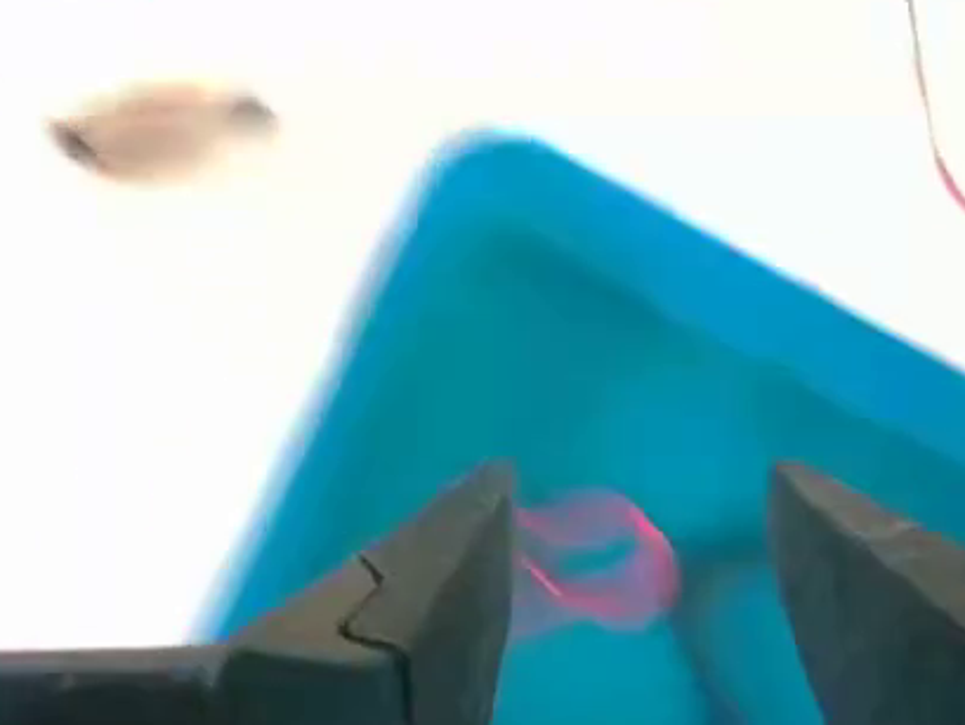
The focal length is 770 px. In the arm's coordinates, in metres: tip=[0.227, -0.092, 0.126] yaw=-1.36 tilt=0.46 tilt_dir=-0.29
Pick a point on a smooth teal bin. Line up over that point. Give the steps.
Smooth teal bin: at (586, 348)
Spot straight below the gripper: (516, 444)
Offset right in the picture ≈ 0.020 m
Offset up in the picture ≈ 0.028 m
Picture right, in the arm's axes = (cos(yaw), sin(yaw)) = (cos(-1.36), sin(-1.36)) = (0.209, -0.978)
Picture up, in the arm's axes = (-sin(yaw), cos(yaw)) = (0.978, 0.209)
Move = offset right × picture right + offset up × picture up = 0.020 × (0.209, -0.978) + 0.028 × (0.978, 0.209) = (0.032, -0.014) m
Goal = tip + move = (0.227, -0.092) + (0.032, -0.014) = (0.259, -0.106) m
Length of the move = √(0.032² + (-0.014)²) = 0.035 m
Lined up already (within 0.02 m)? 0.035 ≥ 0.02, so no
